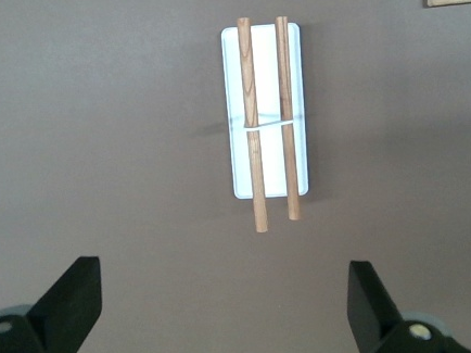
> State the up/down offset of the white tray near (262, 33) from the gripper's pointing line in the tool frame. Tell me briefly.
Move 15.0 cm up.
> Give the horizontal offset in the image from the fingertips to the white tray near (262, 33). Tell me briefly.
Best guess: 2.3 cm to the right.
> Along the approach vector, what's the offset from the TCP to the white tray near (262, 33)? Tell me briefly.
41.8 cm.
